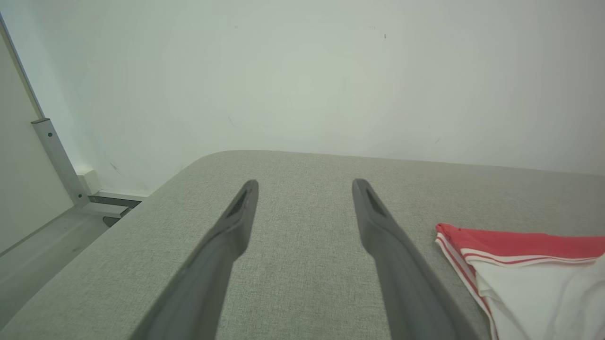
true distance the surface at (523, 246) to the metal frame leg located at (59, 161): 115.9 cm
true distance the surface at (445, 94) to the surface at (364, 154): 24.9 cm
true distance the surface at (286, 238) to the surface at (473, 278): 20.1 cm
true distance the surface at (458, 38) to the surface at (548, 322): 56.9 cm
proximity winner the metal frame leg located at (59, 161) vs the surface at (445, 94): the surface at (445, 94)
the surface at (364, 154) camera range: 66.4 cm
